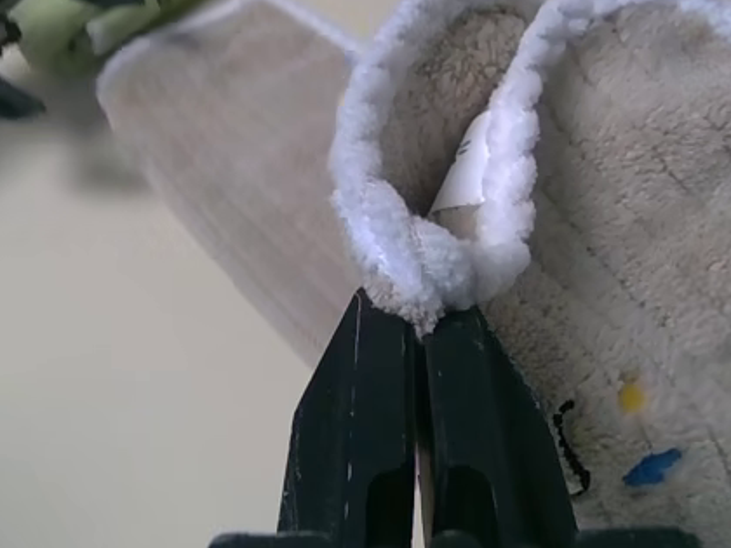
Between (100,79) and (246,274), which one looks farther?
(100,79)

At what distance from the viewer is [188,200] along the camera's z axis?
0.989ft

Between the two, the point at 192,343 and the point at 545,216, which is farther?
the point at 192,343

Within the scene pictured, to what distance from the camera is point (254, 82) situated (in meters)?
0.340

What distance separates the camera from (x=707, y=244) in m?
0.143

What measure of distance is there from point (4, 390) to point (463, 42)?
0.234m

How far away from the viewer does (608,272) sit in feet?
0.465

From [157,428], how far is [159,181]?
0.408 ft

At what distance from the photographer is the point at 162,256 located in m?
0.293

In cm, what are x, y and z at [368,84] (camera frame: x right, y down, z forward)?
(0.1, -3.7, 13.3)

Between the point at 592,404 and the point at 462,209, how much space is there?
0.152 feet

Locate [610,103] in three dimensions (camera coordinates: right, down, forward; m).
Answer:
(0.052, -0.036, 0.146)

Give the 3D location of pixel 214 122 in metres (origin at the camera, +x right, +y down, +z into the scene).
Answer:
(-0.073, -0.074, 0.329)

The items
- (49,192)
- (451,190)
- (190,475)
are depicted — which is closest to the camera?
(451,190)

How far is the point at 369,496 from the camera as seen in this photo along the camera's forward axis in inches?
3.03

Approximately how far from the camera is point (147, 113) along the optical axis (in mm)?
347

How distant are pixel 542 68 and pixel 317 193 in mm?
150

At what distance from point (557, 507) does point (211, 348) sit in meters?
0.197

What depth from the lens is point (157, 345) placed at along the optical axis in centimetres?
26.6

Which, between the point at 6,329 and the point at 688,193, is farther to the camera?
the point at 6,329

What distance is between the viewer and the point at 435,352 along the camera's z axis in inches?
3.89

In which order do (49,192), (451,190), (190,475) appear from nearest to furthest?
(451,190), (190,475), (49,192)

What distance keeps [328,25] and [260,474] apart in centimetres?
23.1
